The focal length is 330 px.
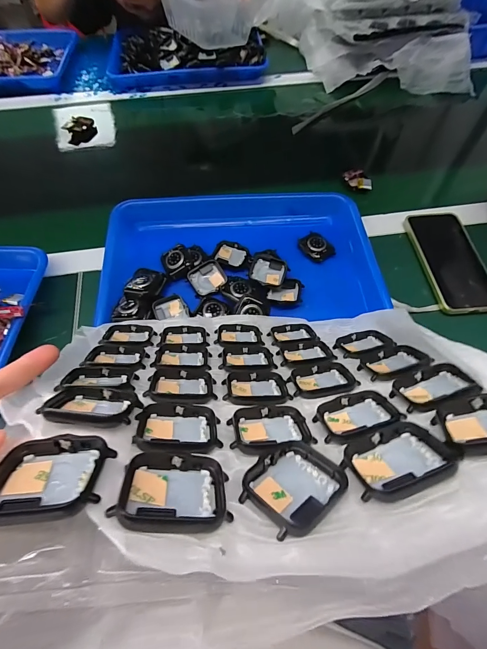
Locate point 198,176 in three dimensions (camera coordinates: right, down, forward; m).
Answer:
(-0.150, -0.492, 1.090)

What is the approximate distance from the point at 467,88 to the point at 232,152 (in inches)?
23.65

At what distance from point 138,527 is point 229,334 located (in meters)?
0.224

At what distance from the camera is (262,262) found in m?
0.397

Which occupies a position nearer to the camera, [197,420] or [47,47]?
[197,420]

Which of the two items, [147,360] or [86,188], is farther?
[86,188]

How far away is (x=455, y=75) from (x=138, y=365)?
797mm

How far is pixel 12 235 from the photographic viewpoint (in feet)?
4.877

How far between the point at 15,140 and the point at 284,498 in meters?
1.733

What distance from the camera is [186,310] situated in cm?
37.3

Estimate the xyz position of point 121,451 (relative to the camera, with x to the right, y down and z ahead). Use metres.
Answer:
(-0.056, 0.059, 0.151)

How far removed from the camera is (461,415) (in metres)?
0.174

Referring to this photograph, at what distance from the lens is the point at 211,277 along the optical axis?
0.400m

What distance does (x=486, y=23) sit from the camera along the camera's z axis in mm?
653

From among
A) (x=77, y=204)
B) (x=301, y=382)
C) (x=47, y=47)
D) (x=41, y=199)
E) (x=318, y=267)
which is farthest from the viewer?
(x=77, y=204)

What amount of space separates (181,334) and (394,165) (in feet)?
5.593

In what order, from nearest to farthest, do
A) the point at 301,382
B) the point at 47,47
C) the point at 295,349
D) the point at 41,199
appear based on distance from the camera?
the point at 301,382
the point at 295,349
the point at 47,47
the point at 41,199

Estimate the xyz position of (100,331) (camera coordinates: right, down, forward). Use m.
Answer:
(-0.135, 0.007, 0.309)

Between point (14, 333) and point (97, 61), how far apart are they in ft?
2.357

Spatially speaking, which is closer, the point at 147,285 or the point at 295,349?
the point at 295,349

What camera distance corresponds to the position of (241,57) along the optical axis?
0.662m

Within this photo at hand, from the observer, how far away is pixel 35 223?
1.533m

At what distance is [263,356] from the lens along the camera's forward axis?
0.289 metres
